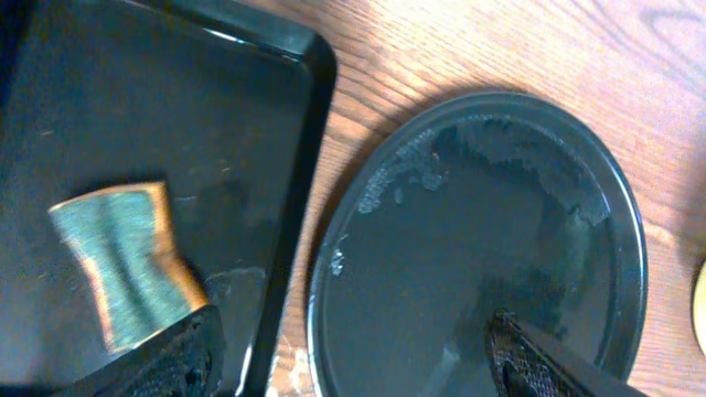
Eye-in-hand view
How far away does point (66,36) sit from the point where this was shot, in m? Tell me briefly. Along the camera's viewing axis, point (66,36) is 0.214 meters out.
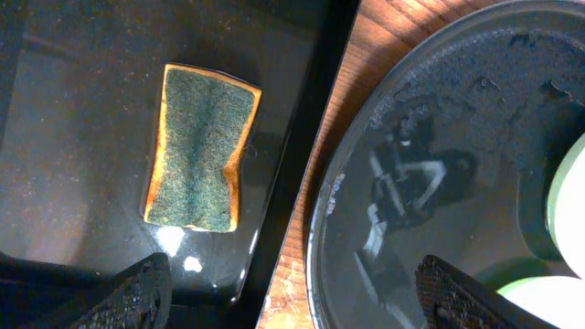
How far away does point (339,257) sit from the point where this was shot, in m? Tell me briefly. Along the camera's viewing axis, point (339,257) is 0.230 meters out.
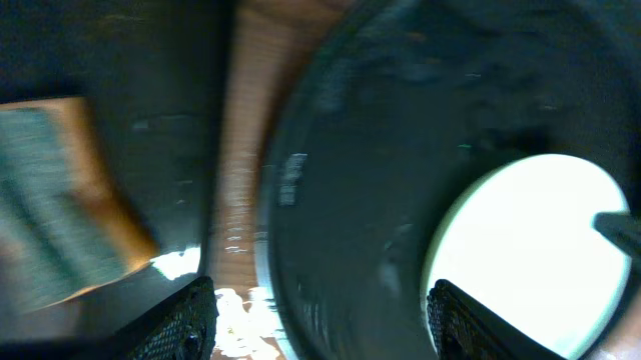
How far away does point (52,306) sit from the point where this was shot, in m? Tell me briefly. Along the camera's viewing axis, point (52,306) is 0.173 meters out.
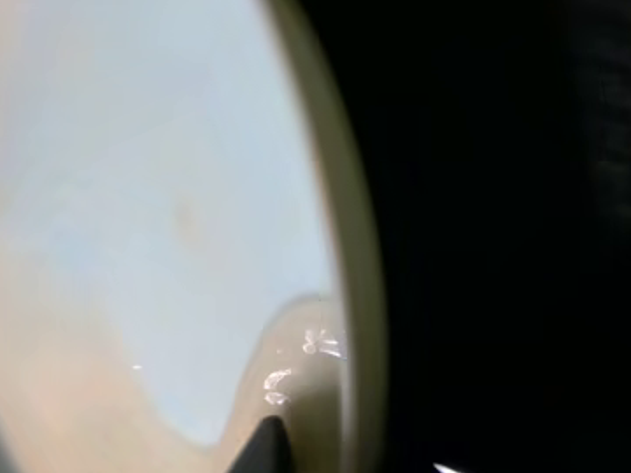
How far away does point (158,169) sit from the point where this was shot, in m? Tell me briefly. Along the camera's viewing axis, point (158,169) is 0.117 meters out.
